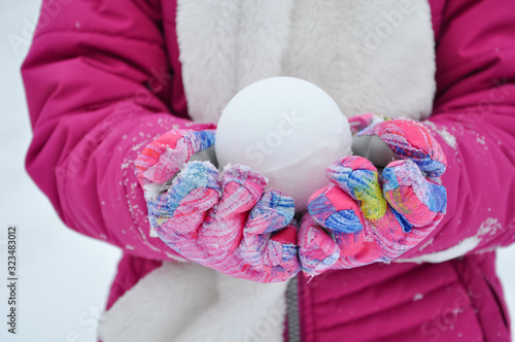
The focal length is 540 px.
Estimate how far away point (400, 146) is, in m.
0.363
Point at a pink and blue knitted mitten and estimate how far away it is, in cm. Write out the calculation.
Location: (216, 210)
Opposite edges: (142, 152), (295, 272)
Size in pixels = √((295 − 142)² + (272 − 152)²) = 194 px
True size ≈ 12.8 cm
Depth = focal length × true size ÷ size in pixels = 540 × 12.8 ÷ 194 = 35.6 cm
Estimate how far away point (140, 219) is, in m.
0.453
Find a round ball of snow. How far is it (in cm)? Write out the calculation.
Location: (284, 135)
Opposite edges: (222, 112), (349, 155)
Size in pixels = √((349 − 222)² + (155 − 112)²) = 134 px
True size ≈ 9.5 cm
Depth = focal length × true size ÷ size in pixels = 540 × 9.5 ÷ 134 = 38.3 cm
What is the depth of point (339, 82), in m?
0.520
